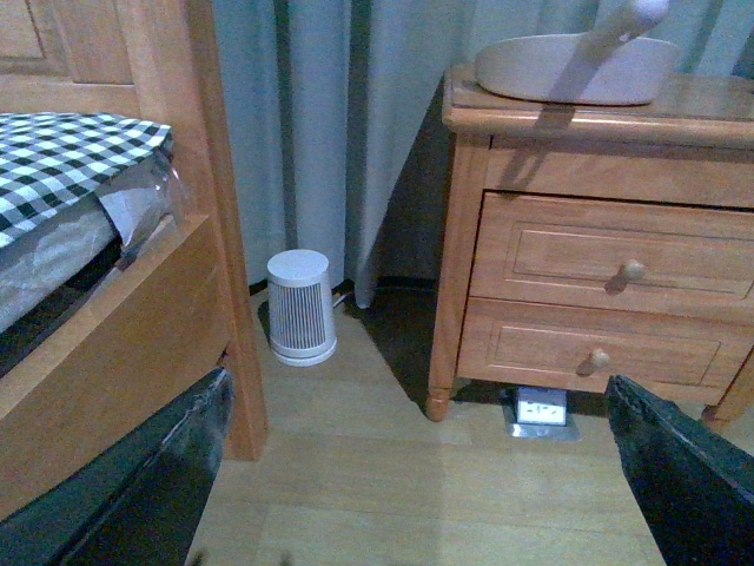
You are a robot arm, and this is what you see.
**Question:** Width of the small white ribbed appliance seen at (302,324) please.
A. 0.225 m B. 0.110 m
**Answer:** B.

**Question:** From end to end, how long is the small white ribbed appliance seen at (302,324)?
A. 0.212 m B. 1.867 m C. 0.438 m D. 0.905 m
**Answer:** A.

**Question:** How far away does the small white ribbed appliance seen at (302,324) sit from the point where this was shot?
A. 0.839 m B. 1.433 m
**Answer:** A.

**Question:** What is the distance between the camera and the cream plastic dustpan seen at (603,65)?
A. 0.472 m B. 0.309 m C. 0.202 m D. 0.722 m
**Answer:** A.

